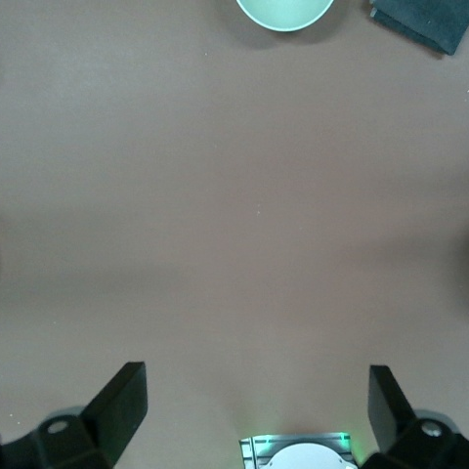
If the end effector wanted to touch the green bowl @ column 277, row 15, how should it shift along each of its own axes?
right: 0.5cm, up: 28.3cm and forward: 30.8cm

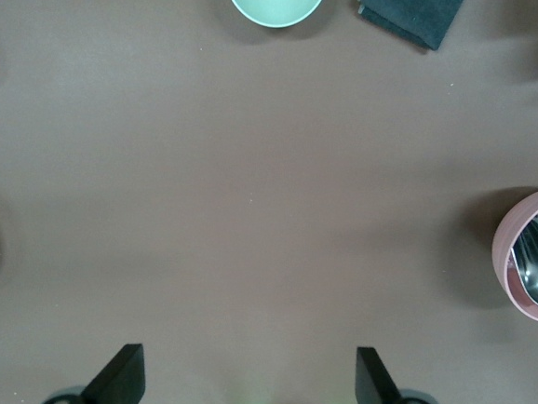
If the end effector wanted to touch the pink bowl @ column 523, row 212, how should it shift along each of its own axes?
right: 33.2cm, up: 4.0cm and forward: 30.0cm

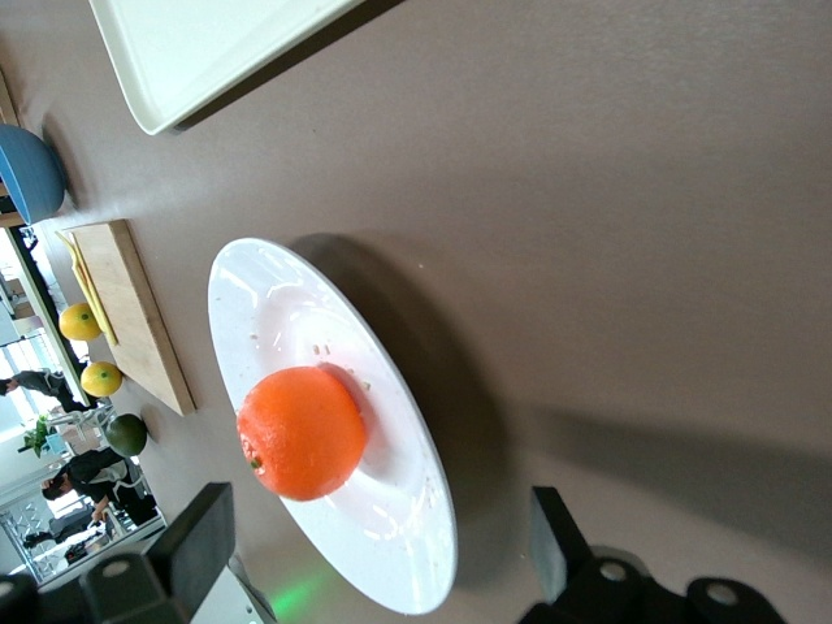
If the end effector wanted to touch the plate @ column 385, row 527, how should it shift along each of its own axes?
left: 0.8cm, down: 8.4cm and forward: 12.9cm

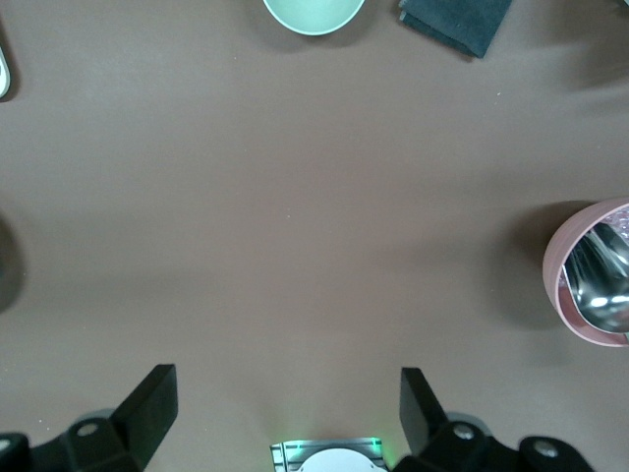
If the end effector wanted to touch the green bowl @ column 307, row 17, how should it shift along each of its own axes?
right: 0.2cm, up: 28.2cm and forward: 31.1cm

